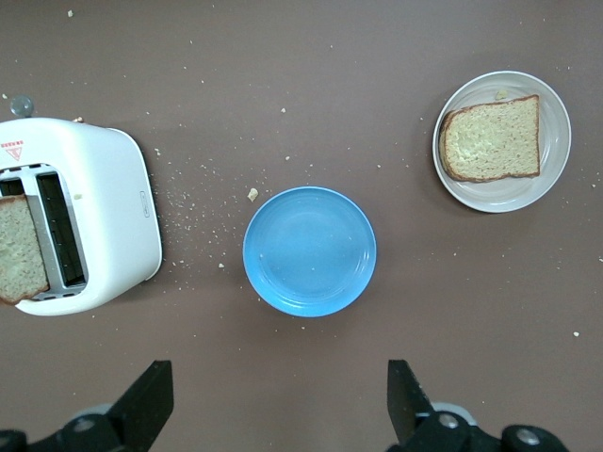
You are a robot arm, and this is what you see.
Question: In terms of width, is the blue plate @ x=308, y=244 larger than 30 cm? Return JSON.
Answer: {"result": false}

Question: In the wrist camera image, does the blue plate @ x=308, y=244 need to be moved right or left to be at the toaster? Return JSON.
Answer: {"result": "left"}

Question: If someone slid the blue plate @ x=308, y=244 over to the toaster, would it travel up or down in the frame? Return JSON.
Answer: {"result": "up"}

